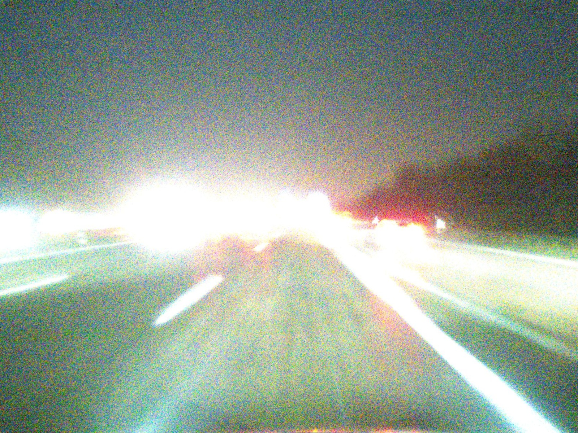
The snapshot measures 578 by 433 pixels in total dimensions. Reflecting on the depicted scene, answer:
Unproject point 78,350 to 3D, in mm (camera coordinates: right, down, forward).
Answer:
(-2307, 1405, 6542)

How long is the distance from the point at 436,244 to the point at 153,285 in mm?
14184

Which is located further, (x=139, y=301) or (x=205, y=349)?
(x=139, y=301)

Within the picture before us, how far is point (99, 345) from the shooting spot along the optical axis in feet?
22.4

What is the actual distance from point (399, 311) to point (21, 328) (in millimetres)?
5441

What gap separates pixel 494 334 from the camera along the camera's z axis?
7275 mm

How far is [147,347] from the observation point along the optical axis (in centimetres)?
662

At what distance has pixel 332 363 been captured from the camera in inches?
236

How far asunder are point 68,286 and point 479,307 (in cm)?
811

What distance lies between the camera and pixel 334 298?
10.6 metres

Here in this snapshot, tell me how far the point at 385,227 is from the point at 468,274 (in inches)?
373

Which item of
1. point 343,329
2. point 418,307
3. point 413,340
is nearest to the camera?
point 413,340

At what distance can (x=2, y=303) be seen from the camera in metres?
10.1

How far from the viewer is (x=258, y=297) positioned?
10639 mm

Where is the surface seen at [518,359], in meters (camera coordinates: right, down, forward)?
(2.47, 1.46, 6.17)

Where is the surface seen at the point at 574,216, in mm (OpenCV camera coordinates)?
(18862, -10, 37673)

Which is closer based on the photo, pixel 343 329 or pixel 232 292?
pixel 343 329

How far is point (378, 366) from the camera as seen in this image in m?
5.90

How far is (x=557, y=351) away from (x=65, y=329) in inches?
236

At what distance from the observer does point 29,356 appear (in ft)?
20.5

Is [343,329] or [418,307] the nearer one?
[343,329]

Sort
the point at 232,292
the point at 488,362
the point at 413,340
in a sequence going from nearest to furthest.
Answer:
the point at 488,362 → the point at 413,340 → the point at 232,292

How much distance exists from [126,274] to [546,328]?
10353mm
